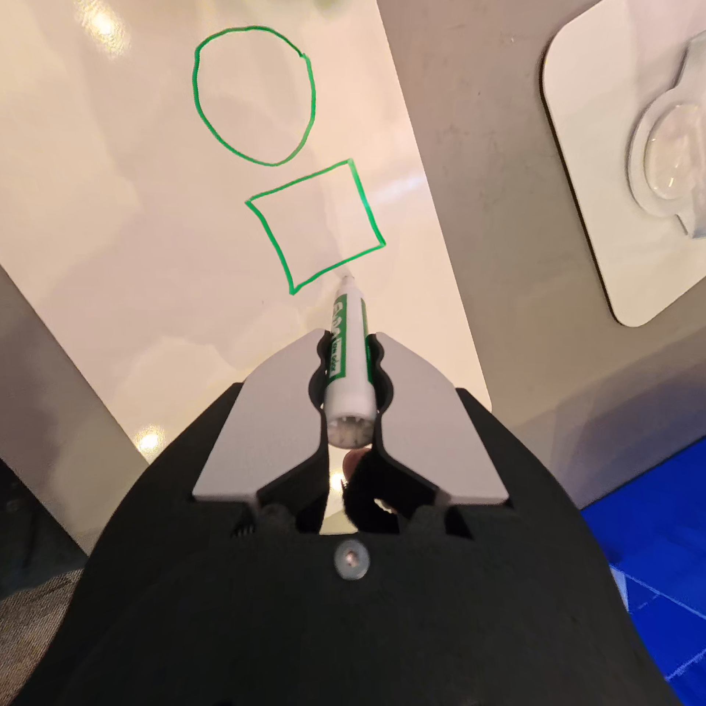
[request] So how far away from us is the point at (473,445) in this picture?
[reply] 0.075 meters
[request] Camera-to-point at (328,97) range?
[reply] 0.165 meters
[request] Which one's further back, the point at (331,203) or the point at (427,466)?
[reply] The point at (331,203)
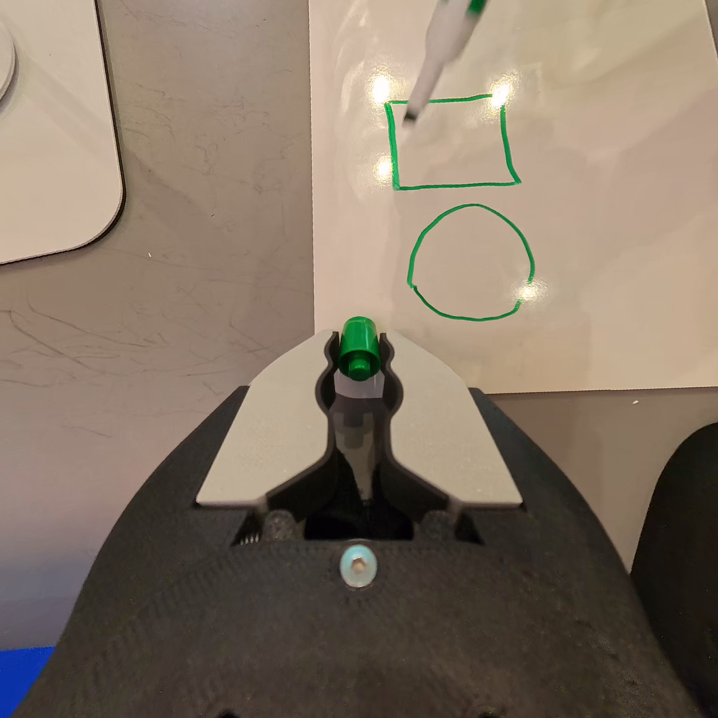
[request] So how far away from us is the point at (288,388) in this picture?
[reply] 0.092 meters
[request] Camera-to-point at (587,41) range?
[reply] 0.170 meters
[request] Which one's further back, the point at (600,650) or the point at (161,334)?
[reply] The point at (161,334)
